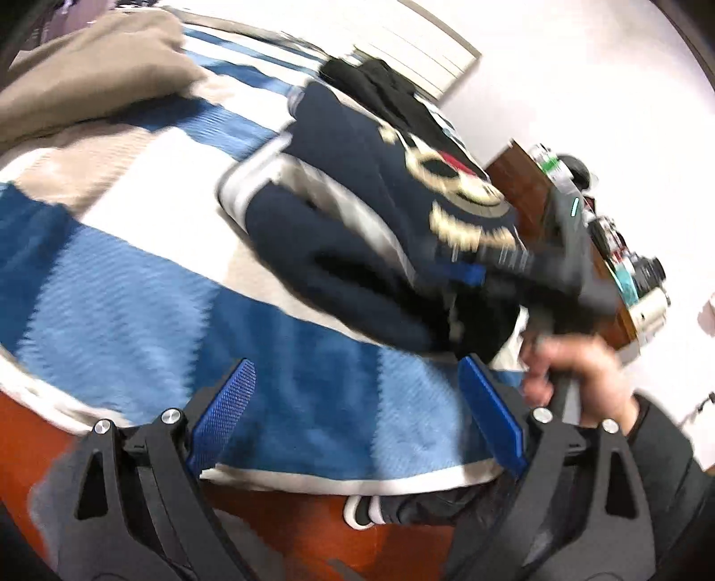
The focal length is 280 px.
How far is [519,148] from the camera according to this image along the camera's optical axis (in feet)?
3.93

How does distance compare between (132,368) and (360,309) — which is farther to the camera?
(360,309)

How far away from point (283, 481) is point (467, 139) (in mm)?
2339

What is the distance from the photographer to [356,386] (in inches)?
8.73

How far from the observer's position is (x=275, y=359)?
0.656 feet

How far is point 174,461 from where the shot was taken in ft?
0.17

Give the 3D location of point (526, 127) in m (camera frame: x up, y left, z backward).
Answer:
(1.204, -1.255, -1.462)

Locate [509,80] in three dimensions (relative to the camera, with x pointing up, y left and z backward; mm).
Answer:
(1537, -1125, -1315)

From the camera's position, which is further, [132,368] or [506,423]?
[132,368]

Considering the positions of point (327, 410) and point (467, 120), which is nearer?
point (327, 410)

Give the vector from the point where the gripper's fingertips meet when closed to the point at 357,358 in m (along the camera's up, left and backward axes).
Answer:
(-0.024, -0.002, -0.103)

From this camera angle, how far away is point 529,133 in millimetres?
1444

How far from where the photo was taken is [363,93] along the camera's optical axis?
0.66 meters

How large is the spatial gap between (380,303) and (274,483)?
0.17 m

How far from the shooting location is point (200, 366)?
0.540 ft

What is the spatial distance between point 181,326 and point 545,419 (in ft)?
0.70

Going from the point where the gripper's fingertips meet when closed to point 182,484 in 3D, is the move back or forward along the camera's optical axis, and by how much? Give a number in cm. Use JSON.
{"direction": "back", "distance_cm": 8.6}

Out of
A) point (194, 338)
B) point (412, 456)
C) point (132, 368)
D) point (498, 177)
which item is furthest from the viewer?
point (498, 177)

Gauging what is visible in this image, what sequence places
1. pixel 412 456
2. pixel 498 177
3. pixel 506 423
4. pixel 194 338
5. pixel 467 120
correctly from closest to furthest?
pixel 506 423 → pixel 194 338 → pixel 412 456 → pixel 498 177 → pixel 467 120

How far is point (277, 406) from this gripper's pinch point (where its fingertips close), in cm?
9.3

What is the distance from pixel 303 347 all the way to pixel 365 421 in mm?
81

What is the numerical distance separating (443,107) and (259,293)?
2.10 meters

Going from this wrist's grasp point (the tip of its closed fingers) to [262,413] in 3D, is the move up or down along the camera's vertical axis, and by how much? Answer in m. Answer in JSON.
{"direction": "down", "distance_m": 0.053}

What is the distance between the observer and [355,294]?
0.758 ft

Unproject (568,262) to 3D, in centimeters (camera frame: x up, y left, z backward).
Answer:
(1.8, -13.6, -13.7)

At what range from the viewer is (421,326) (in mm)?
252

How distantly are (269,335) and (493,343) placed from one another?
0.19 m
